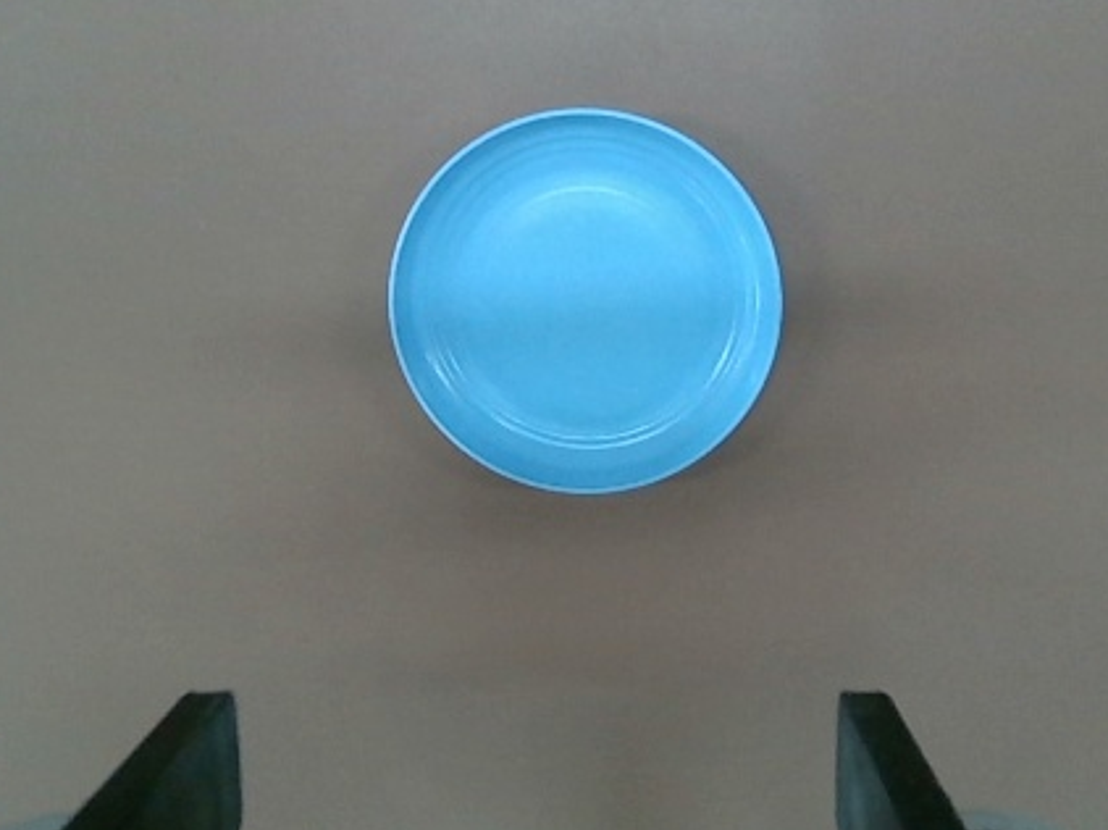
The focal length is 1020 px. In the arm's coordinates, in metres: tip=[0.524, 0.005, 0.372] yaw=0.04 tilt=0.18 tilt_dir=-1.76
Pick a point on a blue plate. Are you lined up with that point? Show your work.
Blue plate: pixel (586, 284)
Spot straight below the gripper: (612, 264)
Error right in the image ~ -0.012 m
Error up in the image ~ -0.011 m
Image right, in the arm's axes = (cos(yaw), sin(yaw)) = (cos(0.04), sin(0.04)) = (0.999, 0.040)
Image up, in the arm's axes = (-sin(yaw), cos(yaw)) = (-0.040, 0.999)
Move = error right * image right + error up * image up = -0.012 * (0.999, 0.040) + (-0.011) * (-0.040, 0.999) = (-0.012, -0.011) m
New position = tip + move = (0.524, 0.005) + (-0.012, -0.011) = (0.512, -0.006) m
Length of the move = sqrt((-0.012)**2 + (-0.011)**2) = 0.016 m
Lined up (within 0.02 m)? 0.016 < 0.02, so yes
